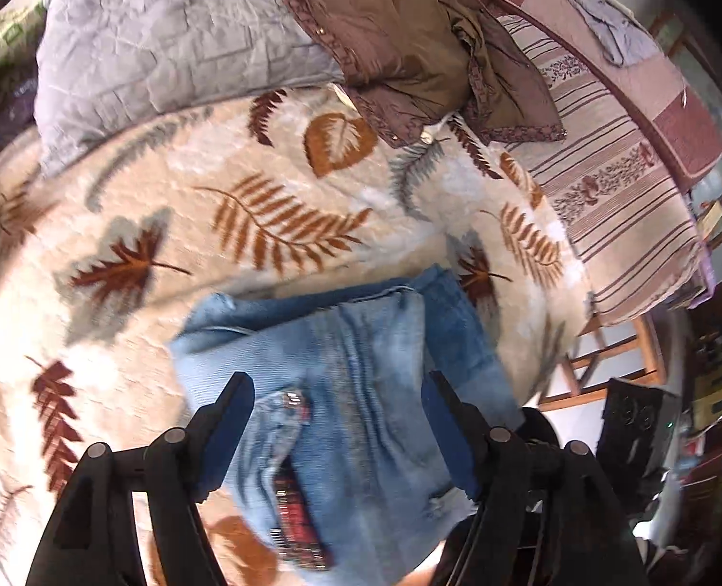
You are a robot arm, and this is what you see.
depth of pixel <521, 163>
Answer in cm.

About 50.5 cm.

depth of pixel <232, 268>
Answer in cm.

About 25.4 cm.

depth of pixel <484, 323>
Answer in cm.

About 32.0 cm.

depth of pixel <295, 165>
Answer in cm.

About 33.5 cm.

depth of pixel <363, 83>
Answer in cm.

About 33.7 cm.

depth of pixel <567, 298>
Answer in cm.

About 40.8 cm.

